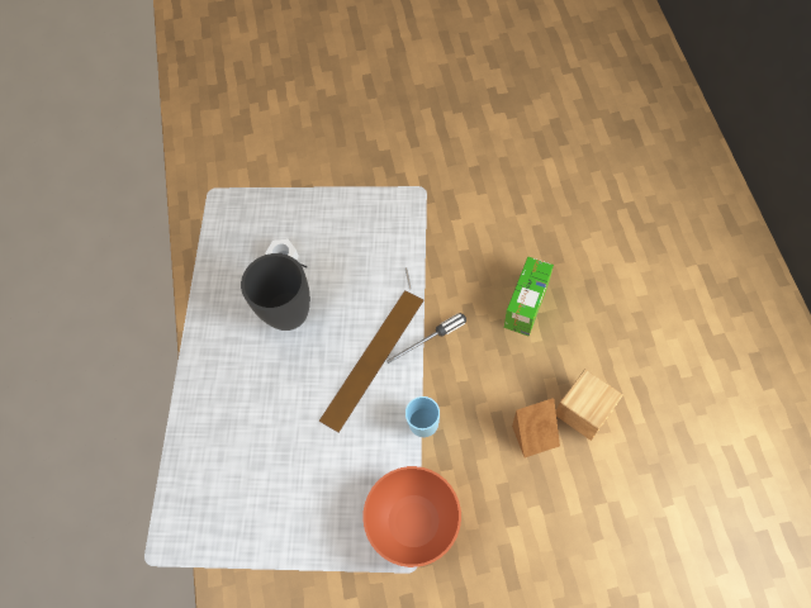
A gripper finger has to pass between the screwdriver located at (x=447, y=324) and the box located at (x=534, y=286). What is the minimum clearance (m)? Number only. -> 0.05
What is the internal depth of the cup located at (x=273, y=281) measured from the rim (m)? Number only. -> 0.09
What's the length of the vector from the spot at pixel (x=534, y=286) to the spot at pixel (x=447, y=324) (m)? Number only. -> 0.12
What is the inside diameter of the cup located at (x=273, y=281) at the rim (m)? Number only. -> 0.07
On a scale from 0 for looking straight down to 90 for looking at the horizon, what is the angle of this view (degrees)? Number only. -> 26
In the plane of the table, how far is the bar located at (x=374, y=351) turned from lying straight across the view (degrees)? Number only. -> 59
